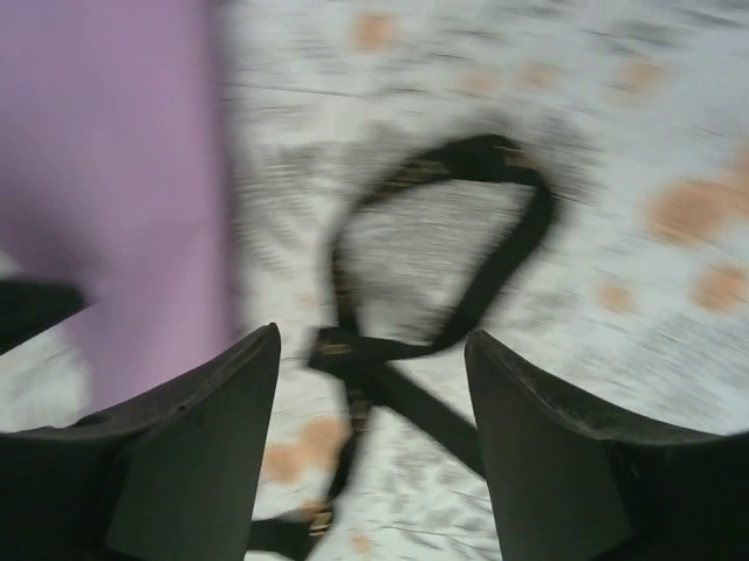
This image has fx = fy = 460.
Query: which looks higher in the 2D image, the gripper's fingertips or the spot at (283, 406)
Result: The gripper's fingertips
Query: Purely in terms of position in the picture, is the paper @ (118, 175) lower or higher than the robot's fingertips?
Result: Higher
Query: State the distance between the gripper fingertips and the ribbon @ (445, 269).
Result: Roughly 117 millimetres
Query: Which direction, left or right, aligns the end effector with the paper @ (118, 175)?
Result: Left
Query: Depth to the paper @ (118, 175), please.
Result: Roughly 332 millimetres
